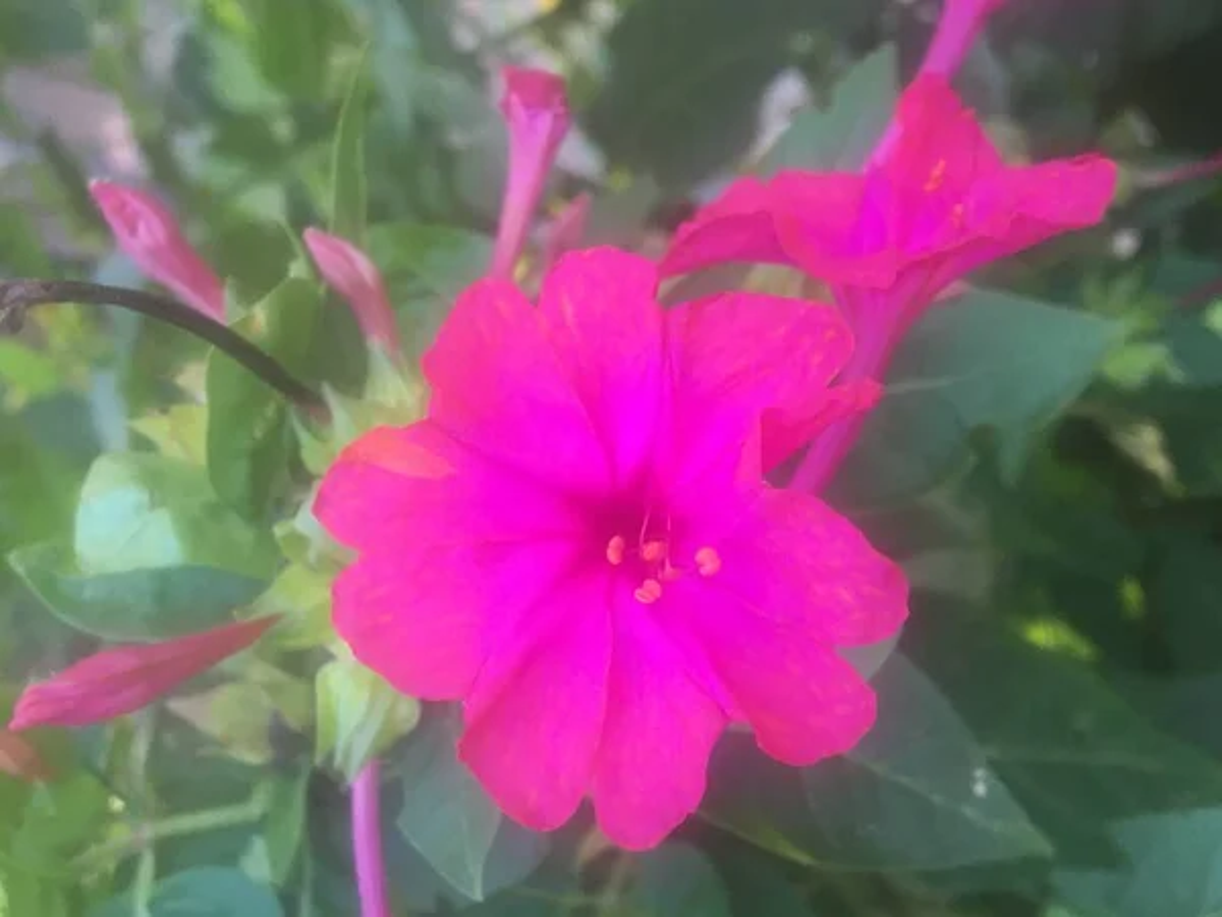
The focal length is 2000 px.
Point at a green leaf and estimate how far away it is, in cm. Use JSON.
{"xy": [882, 791], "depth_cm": 17.1}
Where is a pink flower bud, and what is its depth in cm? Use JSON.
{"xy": [528, 153], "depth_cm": 16.6}
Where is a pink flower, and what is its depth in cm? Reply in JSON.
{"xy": [616, 543], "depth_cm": 14.6}
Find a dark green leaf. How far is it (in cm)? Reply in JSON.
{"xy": [972, 390], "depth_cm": 17.5}
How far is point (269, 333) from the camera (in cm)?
16.3
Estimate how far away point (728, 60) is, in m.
0.22
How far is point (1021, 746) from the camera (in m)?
0.19
